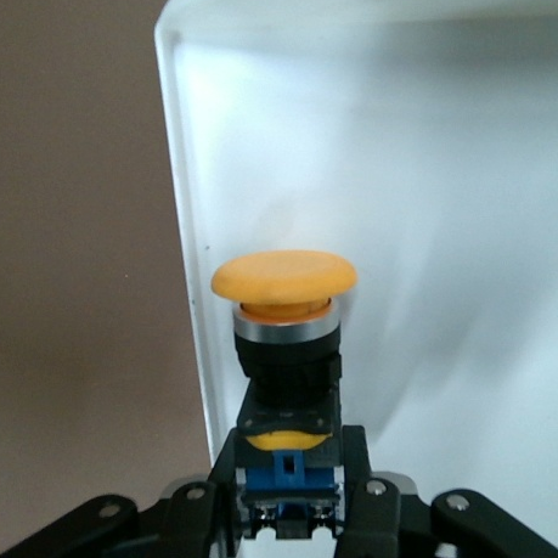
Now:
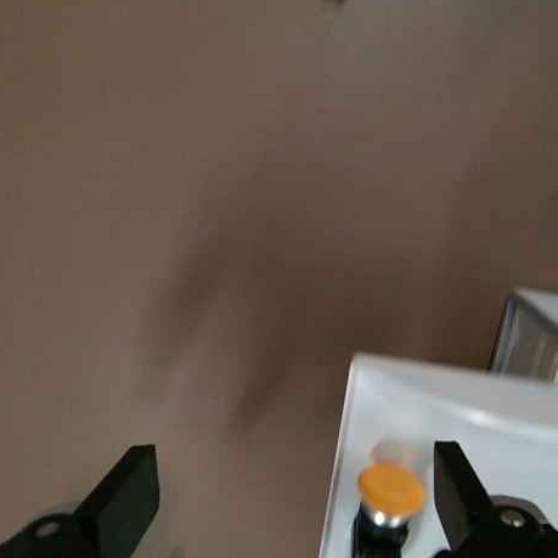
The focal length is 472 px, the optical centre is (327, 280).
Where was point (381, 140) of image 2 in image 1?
out of view
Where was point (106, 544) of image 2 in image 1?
on the gripper
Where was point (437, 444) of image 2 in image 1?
on the gripper
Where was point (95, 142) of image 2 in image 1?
out of view
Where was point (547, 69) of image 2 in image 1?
out of view
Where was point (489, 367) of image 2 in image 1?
hidden
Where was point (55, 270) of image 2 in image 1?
out of view
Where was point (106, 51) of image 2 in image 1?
out of view
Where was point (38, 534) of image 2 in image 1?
on the gripper
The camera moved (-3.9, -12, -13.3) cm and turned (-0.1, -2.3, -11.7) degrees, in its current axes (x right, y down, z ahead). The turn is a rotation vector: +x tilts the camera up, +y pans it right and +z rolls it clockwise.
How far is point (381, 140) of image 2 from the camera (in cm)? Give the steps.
Match in image 1: out of view, so can't triangulate
Depth by eye ≈ 44.6 cm
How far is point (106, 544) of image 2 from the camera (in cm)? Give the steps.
Match in image 1: it moves with the camera, so can't triangulate
Depth by eye ≈ 11.4 cm
